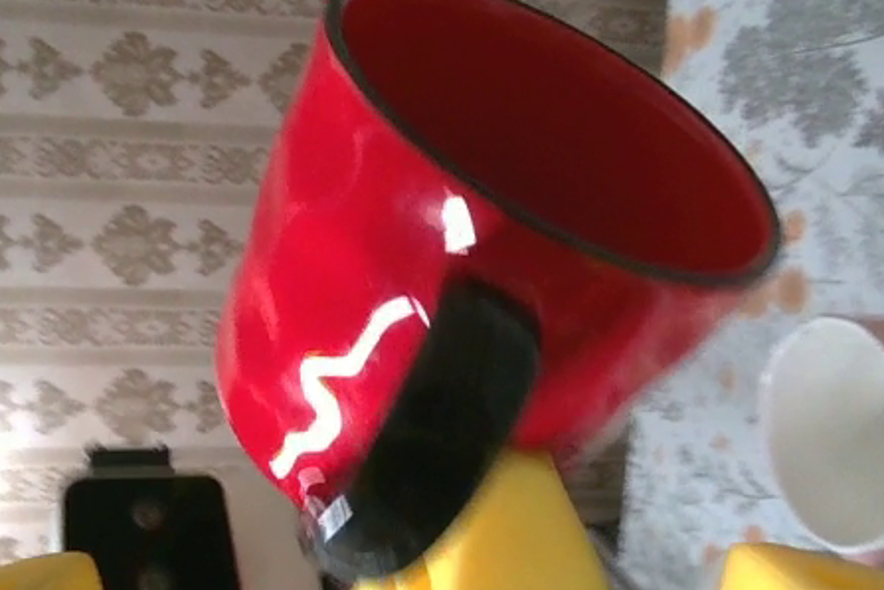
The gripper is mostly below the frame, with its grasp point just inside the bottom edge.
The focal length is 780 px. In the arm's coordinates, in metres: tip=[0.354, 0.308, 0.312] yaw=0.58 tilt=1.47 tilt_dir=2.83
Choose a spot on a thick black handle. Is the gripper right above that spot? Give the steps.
Thick black handle: pixel (436, 428)
Where the gripper would land: right of the image
Error right in the image: about -0.006 m
Error up in the image: about 0.020 m
Image right, in the arm's axes = (cos(yaw), sin(yaw)) = (cos(0.58), sin(0.58)) = (0.836, 0.548)
Image up, in the arm's axes = (-sin(yaw), cos(yaw)) = (-0.548, 0.836)
Move = error right * image right + error up * image up = -0.006 * (0.836, 0.548) + 0.020 * (-0.548, 0.836) = (-0.016, 0.013) m
Goal = tip + move = (0.354, 0.308) + (-0.016, 0.013) = (0.338, 0.321) m
Length of the move = sqrt((-0.016)^2 + 0.013^2) = 0.021 m
Lined up (within 0.02 m)? 0.021 >= 0.02, so no
